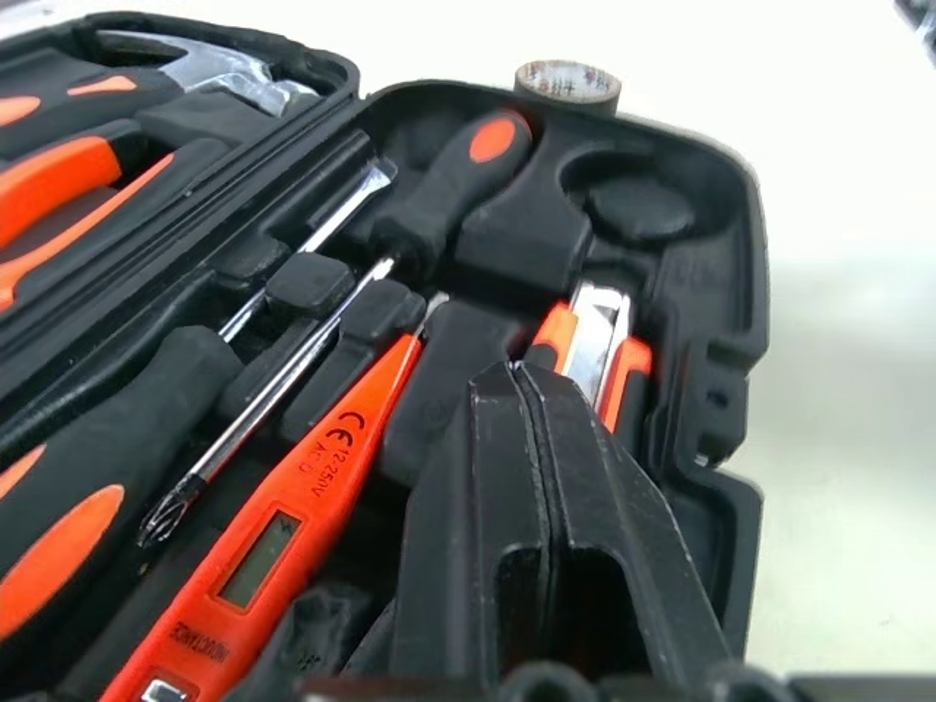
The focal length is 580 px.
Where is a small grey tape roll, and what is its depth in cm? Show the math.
Pixel: (566, 81)
Opposite edges: (517, 71), (618, 97)
Size in the image = sqrt((618 - 517)^2 + (97 - 71)^2) = 104 px
Real size ≈ 4.7 cm
Distance from the camera = focal length * real size / size in the image = 580 * 4.7 / 104 = 26.2 cm
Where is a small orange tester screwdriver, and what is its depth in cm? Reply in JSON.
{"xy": [315, 512], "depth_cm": 10.3}
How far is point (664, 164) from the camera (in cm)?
19.4
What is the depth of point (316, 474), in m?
0.108
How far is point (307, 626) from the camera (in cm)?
8.9
